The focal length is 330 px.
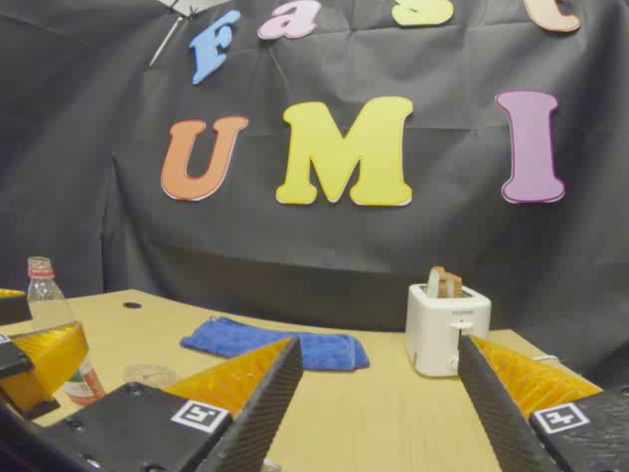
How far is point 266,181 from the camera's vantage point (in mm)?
918

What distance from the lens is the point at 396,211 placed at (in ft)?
2.476

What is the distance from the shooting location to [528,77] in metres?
0.594

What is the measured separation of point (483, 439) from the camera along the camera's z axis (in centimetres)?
28.4

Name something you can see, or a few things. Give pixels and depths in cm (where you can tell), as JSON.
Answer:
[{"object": "bottle", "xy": [42, 292]}, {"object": "coaster", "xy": [148, 375], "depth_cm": 42.8}]

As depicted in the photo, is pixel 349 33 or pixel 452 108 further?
pixel 349 33

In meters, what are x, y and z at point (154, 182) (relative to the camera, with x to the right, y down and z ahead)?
(-0.625, -0.221, 1.134)

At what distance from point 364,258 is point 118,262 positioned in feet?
3.588

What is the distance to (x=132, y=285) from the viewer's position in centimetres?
118.2

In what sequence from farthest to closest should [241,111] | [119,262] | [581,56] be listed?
[119,262] → [241,111] → [581,56]

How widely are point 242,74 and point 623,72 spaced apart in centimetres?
120.8

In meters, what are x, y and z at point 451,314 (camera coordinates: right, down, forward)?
(0.209, 0.142, 0.464)

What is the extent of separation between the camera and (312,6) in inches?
35.57

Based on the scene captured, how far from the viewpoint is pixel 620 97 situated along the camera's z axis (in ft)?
1.536

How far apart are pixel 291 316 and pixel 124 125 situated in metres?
1.219

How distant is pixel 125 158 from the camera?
121.0 cm

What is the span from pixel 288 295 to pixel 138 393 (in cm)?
81.2

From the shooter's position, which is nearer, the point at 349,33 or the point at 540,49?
the point at 540,49
